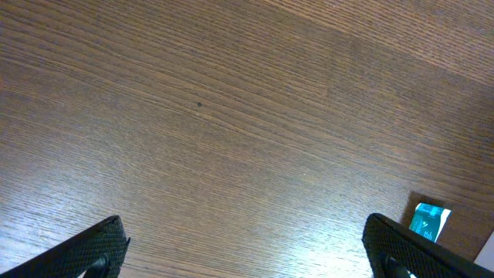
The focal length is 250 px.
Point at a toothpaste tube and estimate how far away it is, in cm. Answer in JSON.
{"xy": [428, 220], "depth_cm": 23.1}
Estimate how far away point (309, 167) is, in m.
0.225
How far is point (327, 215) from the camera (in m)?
0.236
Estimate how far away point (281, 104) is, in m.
0.213
